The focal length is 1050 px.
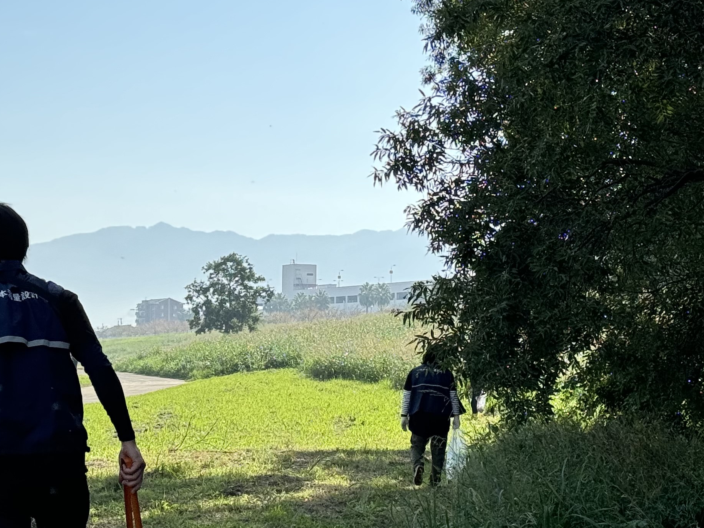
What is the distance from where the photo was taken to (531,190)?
399 inches

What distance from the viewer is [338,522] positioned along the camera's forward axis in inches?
408

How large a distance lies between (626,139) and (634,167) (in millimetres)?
285

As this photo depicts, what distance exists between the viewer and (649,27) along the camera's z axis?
8203mm

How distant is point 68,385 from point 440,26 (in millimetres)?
8321

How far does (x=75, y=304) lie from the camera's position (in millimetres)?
4271

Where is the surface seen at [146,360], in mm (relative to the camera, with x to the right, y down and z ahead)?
(-12350, 5826, 62184)

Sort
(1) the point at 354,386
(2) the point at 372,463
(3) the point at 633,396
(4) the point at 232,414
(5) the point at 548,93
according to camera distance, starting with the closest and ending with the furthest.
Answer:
(5) the point at 548,93, (3) the point at 633,396, (2) the point at 372,463, (4) the point at 232,414, (1) the point at 354,386

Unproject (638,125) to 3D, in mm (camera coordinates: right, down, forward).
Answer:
(2671, -1288, 10158)

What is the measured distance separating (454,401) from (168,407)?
18.1 metres

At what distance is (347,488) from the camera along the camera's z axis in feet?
42.8

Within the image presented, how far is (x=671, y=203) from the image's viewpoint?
9831 mm

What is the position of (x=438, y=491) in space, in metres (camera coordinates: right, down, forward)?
(0.79, 2.08, 9.64)

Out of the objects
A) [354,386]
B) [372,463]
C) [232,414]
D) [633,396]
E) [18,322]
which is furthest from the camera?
[354,386]

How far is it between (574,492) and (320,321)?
68.2 m

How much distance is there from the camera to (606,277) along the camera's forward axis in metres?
10.0

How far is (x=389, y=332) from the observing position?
172ft

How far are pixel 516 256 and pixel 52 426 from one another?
6.81m

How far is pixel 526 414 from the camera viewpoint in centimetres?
1057

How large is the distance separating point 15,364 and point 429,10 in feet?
29.3

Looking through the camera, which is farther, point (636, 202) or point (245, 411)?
point (245, 411)

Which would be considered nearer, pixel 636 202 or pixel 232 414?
pixel 636 202

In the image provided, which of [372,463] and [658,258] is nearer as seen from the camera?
[658,258]
